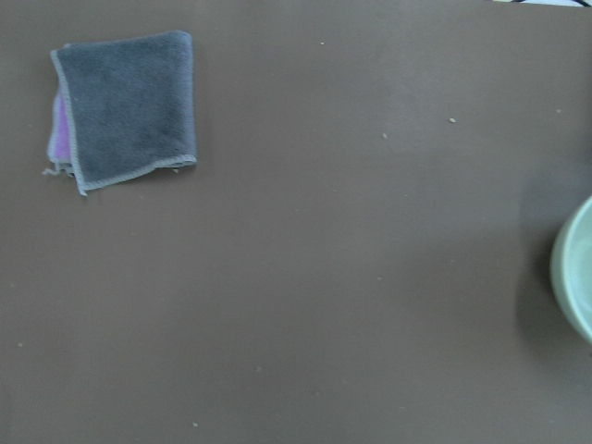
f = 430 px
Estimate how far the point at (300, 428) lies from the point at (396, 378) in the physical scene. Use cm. 8.4cm.
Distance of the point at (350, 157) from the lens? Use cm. 36.1cm.
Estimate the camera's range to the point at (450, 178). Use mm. 351mm.
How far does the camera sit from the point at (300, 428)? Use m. 0.333m.
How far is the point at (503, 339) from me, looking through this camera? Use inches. 13.0in.
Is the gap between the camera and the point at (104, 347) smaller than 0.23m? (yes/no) No.
